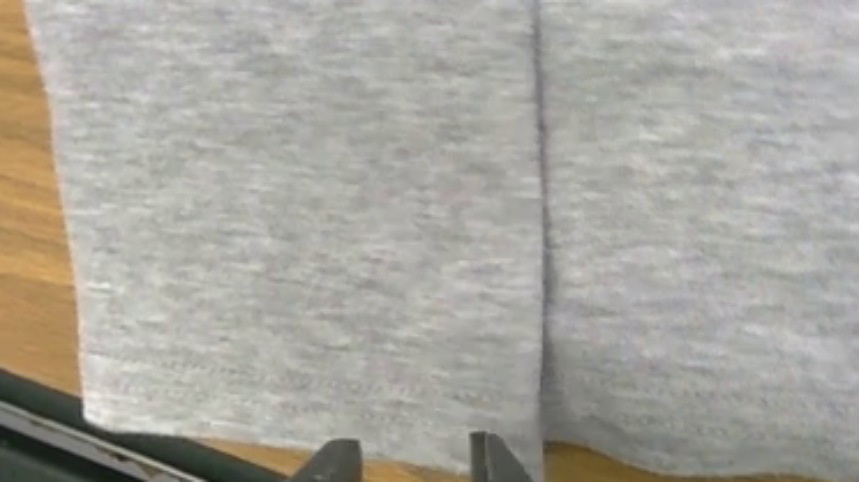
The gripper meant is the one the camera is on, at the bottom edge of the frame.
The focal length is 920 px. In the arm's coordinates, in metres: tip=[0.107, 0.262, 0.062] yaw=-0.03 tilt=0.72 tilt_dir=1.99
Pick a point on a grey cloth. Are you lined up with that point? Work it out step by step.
Grey cloth: at (818, 88)
Going straight down, the gripper lands at: (488, 396)
Offset right in the picture ≈ 0.057 m
Offset up in the picture ≈ 0.059 m
Picture right, in the arm's axes = (cos(yaw), sin(yaw)) = (cos(-0.03), sin(-0.03)) = (1.000, -0.030)
Picture up, in the arm's axes = (-sin(yaw), cos(yaw)) = (0.030, 1.000)
Move = offset right · picture right + offset up · picture up = 0.057 · (1.000, -0.030) + 0.059 · (0.030, 1.000) = (0.059, 0.057) m
Goal = tip + move = (0.107, 0.262) + (0.059, 0.057) = (0.166, 0.319) m
Distance to move = √(0.059² + 0.057²) = 0.082 m
Lined up (within 0.02 m)? 0.082 ≥ 0.02, so no
